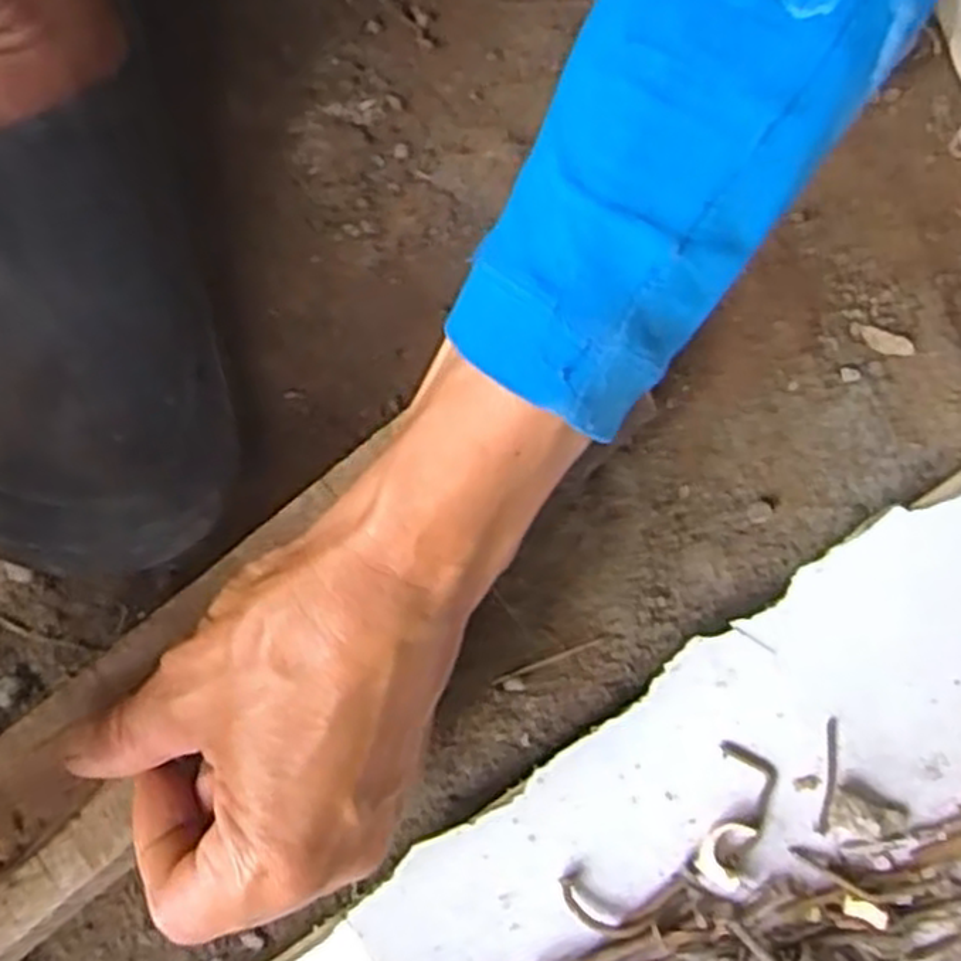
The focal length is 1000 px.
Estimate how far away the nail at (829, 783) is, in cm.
33.4
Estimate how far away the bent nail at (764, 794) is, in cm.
33.4
